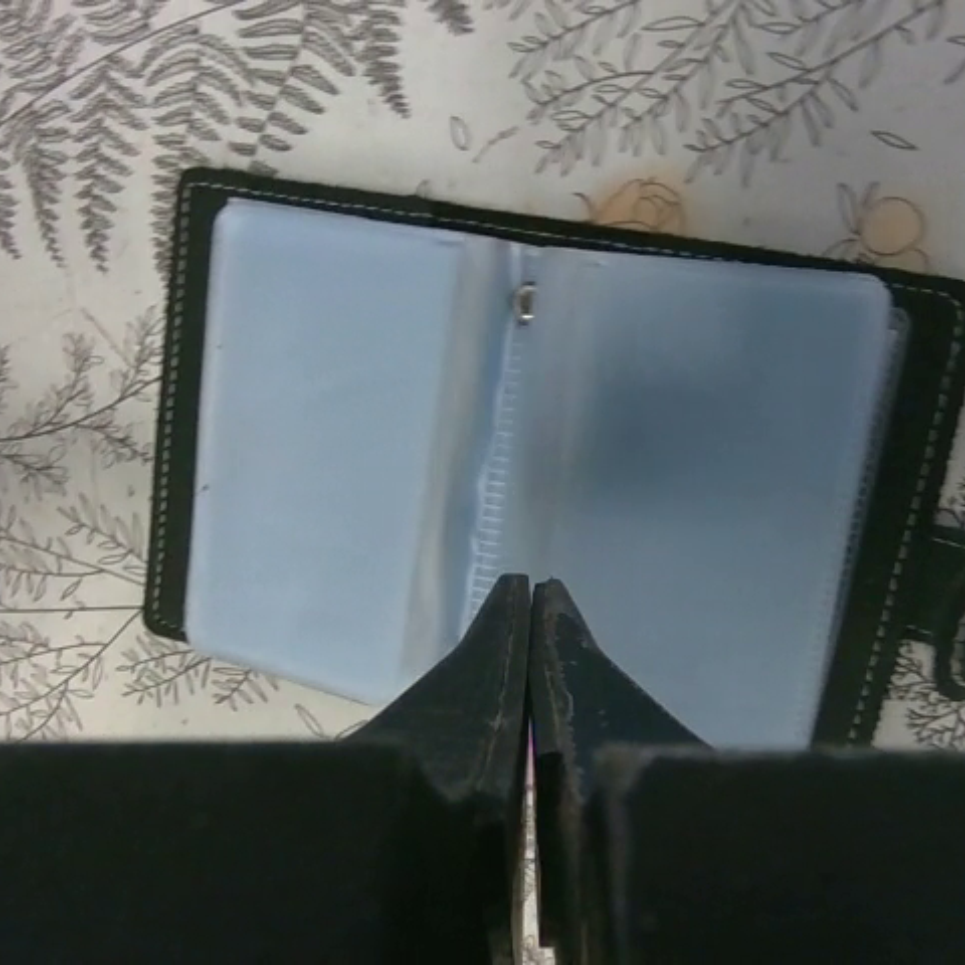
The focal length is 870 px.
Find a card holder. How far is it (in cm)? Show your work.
Pixel: (483, 393)
Edges: (162, 416), (952, 530)
Size in pixels = sqrt((952 - 162)^2 + (530 - 416)^2) = 798 px
Actual size: about 16.2 cm
Depth = focal length * actual size / size in pixels = 870 * 16.2 / 798 = 17.7 cm
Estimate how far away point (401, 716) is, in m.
0.09
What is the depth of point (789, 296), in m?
0.14
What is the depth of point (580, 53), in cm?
15.7
